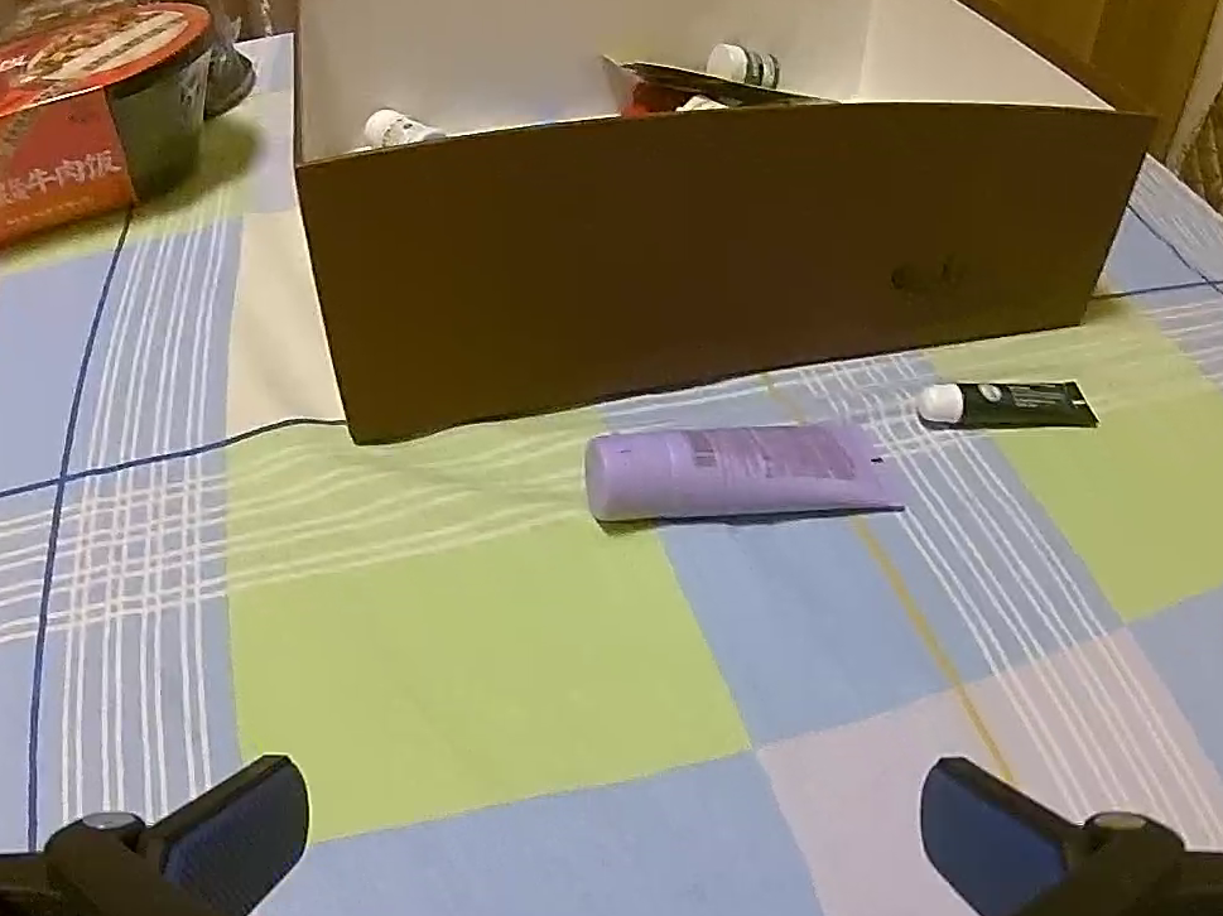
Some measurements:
Query: What's the distance from my viewpoint to the white cap at x=940, y=405? Measure in centimetres. A rough figure will do.
Result: 35 centimeters
Query: How wide should I open the fingers to get around the purple tube at x=731, y=468? Measure in centimetres. A rough figure will do.
Result: 3 centimeters
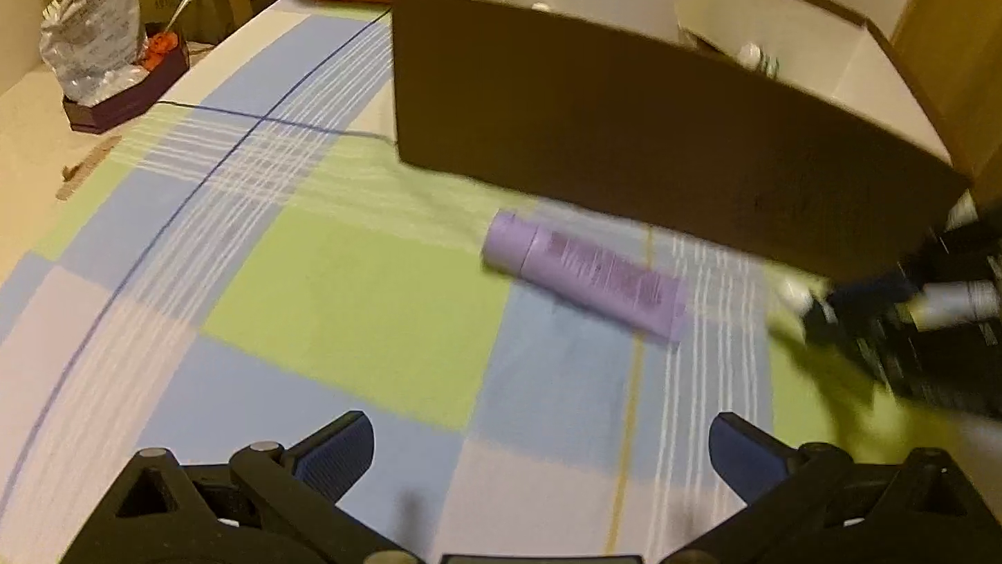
Query: What's the distance from my viewpoint to the brown box at x=823, y=169? Measure in centimetres. A rough figure will do.
Result: 24 centimeters
